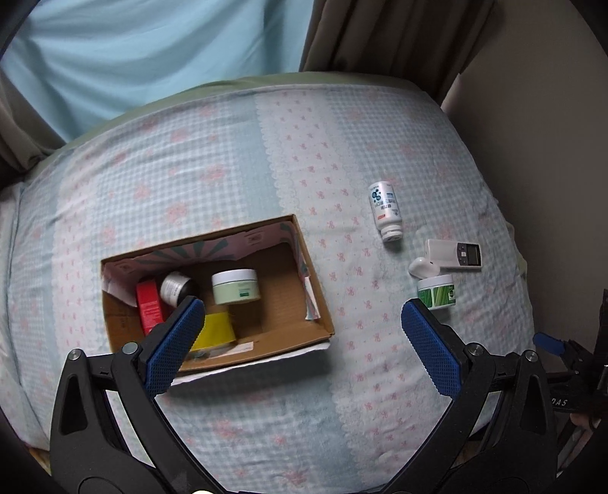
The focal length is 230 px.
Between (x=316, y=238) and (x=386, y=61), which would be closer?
(x=316, y=238)

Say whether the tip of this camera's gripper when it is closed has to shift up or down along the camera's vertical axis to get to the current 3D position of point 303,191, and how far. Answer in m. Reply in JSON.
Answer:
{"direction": "up", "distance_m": 0.112}

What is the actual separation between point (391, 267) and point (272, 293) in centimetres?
21.8

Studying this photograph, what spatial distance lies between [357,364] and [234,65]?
0.982 m

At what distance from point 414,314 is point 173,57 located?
940mm

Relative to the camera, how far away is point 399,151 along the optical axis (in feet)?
1.644

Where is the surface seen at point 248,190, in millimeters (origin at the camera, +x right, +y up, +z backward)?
(-105, 79, -428)

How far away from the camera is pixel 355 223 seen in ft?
1.396

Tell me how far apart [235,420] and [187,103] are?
2.288 feet

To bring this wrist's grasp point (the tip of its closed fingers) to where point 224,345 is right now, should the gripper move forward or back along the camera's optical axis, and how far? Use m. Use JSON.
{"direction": "forward", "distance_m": 0.140}

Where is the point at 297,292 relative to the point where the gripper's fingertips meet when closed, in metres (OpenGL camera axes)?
(-0.010, -0.060, -0.240)

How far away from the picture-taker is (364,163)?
47.7 cm

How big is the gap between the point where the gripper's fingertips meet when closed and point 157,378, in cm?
9.0

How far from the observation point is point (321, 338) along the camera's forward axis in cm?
26.0

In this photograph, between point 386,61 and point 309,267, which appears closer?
point 309,267

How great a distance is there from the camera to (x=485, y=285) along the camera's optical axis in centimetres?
40.2

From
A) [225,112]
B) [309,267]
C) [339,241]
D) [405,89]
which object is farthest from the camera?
[405,89]

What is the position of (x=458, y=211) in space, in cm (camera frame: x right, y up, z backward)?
(35.8, 4.9, -45.9)

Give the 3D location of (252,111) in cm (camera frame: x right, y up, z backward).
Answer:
(-12.6, 29.2, -50.1)

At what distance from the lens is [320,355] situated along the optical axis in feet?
1.119

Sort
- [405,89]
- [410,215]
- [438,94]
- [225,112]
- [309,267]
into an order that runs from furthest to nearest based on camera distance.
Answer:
[438,94]
[405,89]
[225,112]
[410,215]
[309,267]

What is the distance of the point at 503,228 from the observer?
44.8 cm

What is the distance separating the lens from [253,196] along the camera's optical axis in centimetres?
42.5

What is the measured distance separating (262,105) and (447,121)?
1.800 ft

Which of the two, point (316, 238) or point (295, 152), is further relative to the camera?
point (295, 152)

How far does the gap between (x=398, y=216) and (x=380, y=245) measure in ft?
0.209

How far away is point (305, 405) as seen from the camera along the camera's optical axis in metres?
0.306
